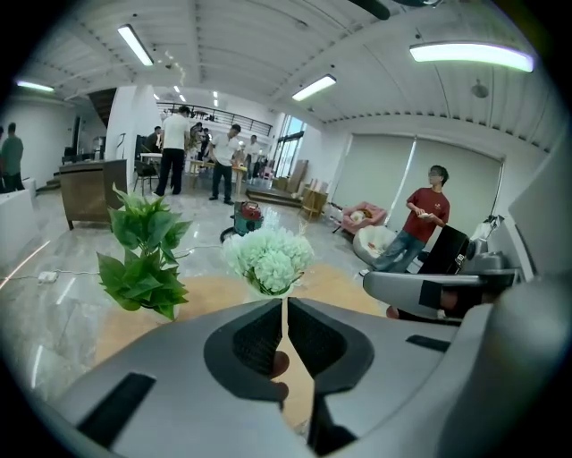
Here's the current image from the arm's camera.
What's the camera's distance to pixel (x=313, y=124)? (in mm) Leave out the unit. 3423
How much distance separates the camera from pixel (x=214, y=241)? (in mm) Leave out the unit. 1392
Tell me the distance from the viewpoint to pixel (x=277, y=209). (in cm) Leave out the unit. 316.0
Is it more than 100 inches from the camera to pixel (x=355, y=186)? Yes.
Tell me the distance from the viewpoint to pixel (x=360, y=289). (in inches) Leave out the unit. 23.7
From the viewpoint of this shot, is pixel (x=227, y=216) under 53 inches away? No.
